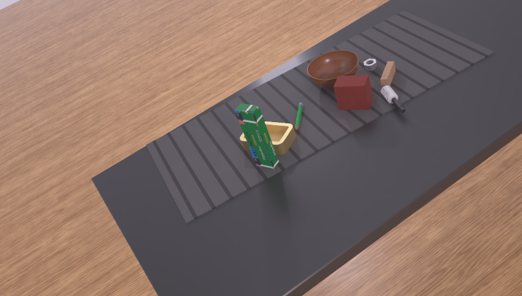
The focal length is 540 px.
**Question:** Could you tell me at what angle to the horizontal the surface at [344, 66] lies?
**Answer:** 42 deg.

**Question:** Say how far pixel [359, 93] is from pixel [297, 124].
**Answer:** 135 millimetres.

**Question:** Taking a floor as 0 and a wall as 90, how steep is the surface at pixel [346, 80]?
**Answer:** 0 deg.

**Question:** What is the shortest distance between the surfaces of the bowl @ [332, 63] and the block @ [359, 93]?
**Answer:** 17 millimetres.

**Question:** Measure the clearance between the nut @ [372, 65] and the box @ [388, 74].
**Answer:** 31 millimetres.

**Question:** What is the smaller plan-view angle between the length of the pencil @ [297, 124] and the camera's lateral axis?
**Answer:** 80 deg.

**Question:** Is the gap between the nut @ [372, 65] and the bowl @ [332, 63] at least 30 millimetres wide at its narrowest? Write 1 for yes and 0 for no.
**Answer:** 0

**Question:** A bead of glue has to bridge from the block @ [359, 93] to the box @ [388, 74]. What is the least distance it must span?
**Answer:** 31 millimetres.

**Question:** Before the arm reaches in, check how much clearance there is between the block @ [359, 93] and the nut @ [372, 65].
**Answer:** 96 millimetres.

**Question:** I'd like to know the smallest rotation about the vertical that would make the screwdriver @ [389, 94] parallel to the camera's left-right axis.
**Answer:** 77 deg.

